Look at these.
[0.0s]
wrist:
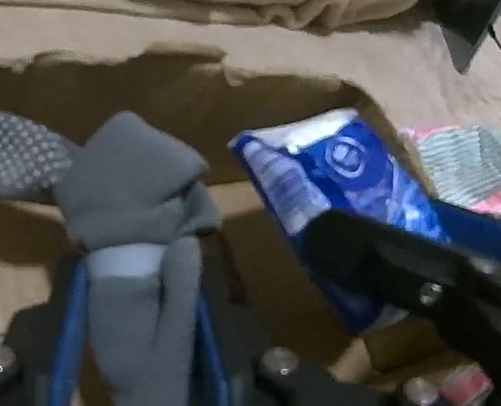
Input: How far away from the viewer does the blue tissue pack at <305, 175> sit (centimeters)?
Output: 13.8 cm.
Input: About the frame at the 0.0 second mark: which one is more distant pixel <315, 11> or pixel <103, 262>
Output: Pixel <315, 11>.
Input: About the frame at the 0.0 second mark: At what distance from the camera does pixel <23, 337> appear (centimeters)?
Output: 8.1 cm.
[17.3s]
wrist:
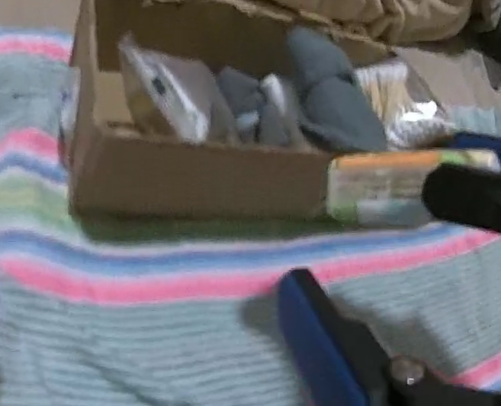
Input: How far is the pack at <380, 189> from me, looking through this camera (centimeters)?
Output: 15.7 cm.
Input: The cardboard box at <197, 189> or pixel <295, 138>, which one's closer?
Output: The cardboard box at <197, 189>.
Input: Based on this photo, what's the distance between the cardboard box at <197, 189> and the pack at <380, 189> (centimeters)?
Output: 10.2 cm.
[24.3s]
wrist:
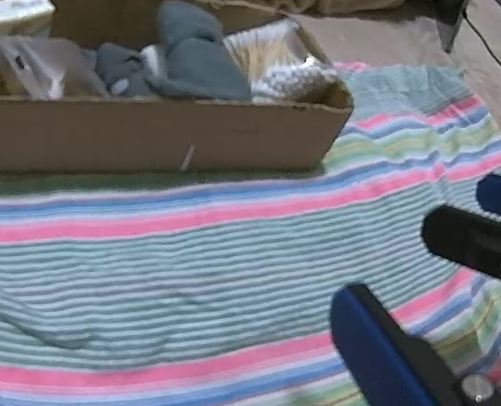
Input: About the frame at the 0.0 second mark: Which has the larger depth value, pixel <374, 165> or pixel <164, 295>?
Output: Pixel <374, 165>.
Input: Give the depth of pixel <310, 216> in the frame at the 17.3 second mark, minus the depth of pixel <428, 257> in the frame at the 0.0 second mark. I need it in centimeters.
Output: 18.5 cm.
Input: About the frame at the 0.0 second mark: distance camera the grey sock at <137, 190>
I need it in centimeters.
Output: 11.7 cm.
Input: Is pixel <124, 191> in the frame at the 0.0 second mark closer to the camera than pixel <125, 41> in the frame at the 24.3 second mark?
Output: Yes.
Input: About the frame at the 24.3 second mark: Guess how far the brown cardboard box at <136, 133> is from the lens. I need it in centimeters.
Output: 26.1 cm.
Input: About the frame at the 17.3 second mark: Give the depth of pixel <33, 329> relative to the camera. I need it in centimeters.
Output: 17.0 cm.
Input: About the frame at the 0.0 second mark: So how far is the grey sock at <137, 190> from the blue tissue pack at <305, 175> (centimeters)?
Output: 5.0 cm.
